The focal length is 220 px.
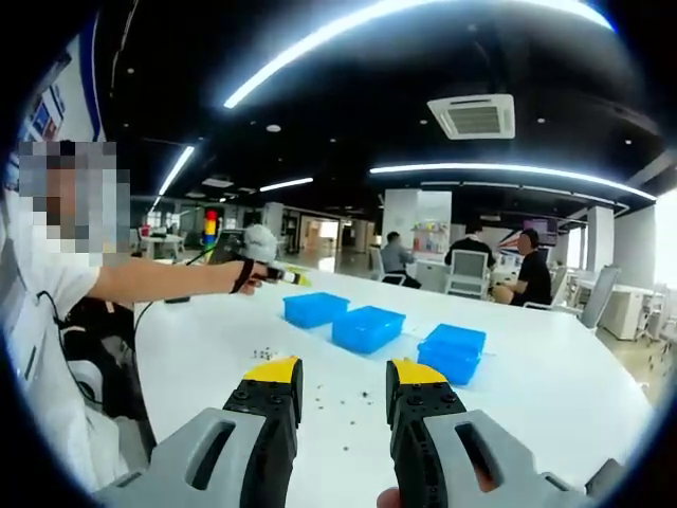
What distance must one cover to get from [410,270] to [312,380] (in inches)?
125.08

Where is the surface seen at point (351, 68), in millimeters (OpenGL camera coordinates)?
(84, 1865, -1642)

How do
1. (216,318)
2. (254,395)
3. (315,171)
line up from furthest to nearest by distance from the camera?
(315,171)
(216,318)
(254,395)

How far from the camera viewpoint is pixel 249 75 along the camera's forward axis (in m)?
1.71

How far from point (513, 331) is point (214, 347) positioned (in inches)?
32.41

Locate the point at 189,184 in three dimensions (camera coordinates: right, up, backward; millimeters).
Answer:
(-4180, 1945, -4833)

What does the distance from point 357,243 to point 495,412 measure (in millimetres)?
4574

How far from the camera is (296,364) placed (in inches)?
3.78

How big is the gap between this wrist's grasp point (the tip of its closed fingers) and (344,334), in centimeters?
36.8

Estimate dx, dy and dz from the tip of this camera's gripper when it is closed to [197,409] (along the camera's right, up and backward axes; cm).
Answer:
(-20.9, -15.2, -7.3)

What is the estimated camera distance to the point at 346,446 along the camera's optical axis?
0.633 feet

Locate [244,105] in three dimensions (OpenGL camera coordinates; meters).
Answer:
(-1.320, 2.023, -2.290)

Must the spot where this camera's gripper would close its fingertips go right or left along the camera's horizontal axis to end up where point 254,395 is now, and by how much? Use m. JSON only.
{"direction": "left", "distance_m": 0.045}

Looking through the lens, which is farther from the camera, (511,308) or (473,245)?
(473,245)

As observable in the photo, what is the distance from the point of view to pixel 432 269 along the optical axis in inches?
124.20

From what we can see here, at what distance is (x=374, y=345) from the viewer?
451 millimetres

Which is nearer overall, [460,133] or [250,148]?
[460,133]

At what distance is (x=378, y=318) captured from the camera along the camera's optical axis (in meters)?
0.59

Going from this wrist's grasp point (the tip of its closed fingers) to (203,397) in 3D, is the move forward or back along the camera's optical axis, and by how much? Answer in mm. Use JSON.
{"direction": "forward", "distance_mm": 101}

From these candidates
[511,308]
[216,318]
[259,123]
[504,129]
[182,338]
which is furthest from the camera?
[259,123]

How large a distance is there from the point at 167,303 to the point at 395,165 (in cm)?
410.4

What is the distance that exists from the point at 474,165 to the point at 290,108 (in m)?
3.04

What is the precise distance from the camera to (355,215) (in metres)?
4.80

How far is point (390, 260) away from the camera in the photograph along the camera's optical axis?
3.10 meters

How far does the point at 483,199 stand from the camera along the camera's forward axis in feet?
14.70

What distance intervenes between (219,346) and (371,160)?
13.472 feet

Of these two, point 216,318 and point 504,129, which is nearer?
point 216,318
